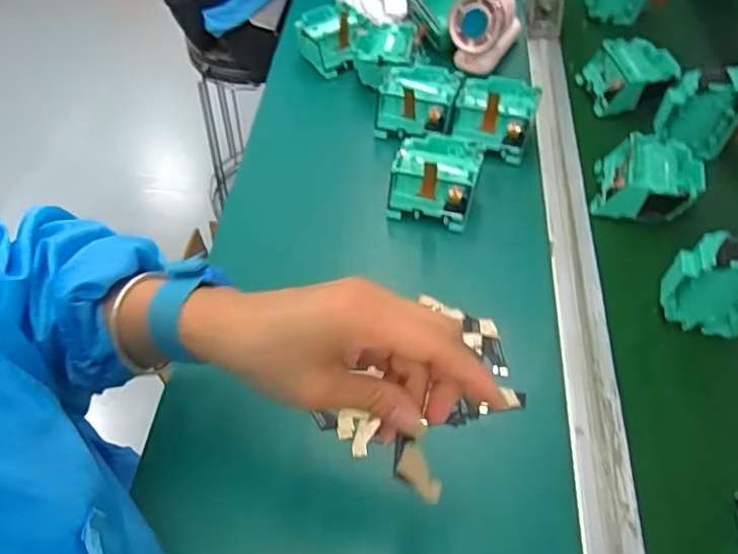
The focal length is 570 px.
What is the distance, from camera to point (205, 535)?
14.88 inches

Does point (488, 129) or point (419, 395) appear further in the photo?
point (488, 129)

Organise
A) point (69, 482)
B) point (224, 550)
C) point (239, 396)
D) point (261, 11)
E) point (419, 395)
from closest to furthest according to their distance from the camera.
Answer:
point (69, 482), point (419, 395), point (224, 550), point (239, 396), point (261, 11)

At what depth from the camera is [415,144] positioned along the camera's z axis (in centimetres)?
55.1

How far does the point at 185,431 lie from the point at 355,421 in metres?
0.128

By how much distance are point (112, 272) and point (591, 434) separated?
0.328m

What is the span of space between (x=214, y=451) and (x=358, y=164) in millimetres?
407

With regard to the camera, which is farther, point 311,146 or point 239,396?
point 311,146

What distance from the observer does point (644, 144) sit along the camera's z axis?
561mm

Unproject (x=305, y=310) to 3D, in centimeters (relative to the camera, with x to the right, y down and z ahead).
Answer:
(-3.0, 1.7, 26.1)

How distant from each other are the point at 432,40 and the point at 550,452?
511 mm

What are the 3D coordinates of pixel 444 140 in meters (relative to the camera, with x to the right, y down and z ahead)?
(0.067, -0.121, 0.555)

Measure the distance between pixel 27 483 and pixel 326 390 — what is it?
5.09 inches

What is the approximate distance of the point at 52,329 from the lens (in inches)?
12.17

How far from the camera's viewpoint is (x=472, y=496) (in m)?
0.376

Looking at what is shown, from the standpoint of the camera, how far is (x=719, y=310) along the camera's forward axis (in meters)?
0.461

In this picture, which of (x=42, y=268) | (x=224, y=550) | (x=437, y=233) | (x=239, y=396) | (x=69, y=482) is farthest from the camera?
(x=437, y=233)

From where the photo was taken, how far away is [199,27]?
3.742 ft

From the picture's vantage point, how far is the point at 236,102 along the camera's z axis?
125.3 centimetres

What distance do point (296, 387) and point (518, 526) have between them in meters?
0.194

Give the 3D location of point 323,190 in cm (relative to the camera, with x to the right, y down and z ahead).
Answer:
(-5.8, -10.1, 72.2)

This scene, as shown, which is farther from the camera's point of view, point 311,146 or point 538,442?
point 311,146

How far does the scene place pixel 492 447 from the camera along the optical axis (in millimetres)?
394
